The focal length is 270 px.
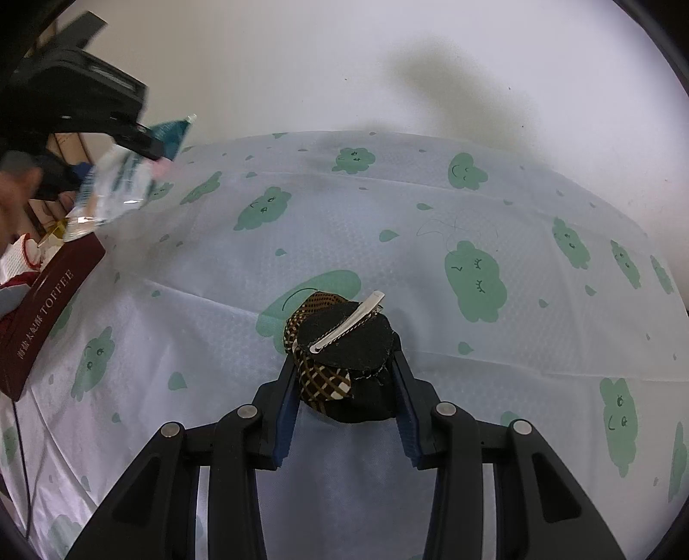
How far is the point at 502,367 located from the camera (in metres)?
0.115

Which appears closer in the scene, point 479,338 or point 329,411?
point 329,411

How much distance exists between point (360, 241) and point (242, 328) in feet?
0.319

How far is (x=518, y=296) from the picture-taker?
0.142m

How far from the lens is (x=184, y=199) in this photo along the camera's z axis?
0.259 m

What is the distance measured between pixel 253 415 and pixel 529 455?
83 mm

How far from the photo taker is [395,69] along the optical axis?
22.9 cm

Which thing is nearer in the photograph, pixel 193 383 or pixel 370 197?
pixel 193 383

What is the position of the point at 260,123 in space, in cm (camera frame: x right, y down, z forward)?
(-12.9, -26.4, 34.2)

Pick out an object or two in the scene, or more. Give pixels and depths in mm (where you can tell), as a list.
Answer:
- thin stray hair (452, 227): 186 mm
- hair clip (345, 349): 101 mm
- table (431, 259): 166 mm
- packet (125, 181)

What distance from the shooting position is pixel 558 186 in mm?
220

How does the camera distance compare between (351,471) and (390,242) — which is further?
(390,242)

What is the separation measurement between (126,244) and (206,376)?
8.51 inches

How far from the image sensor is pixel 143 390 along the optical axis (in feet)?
0.386

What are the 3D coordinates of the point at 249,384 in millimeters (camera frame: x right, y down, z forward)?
(-46, 46, 121)

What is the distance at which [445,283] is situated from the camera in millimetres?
152

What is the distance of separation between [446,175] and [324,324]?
0.702 feet

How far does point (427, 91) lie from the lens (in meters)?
0.238
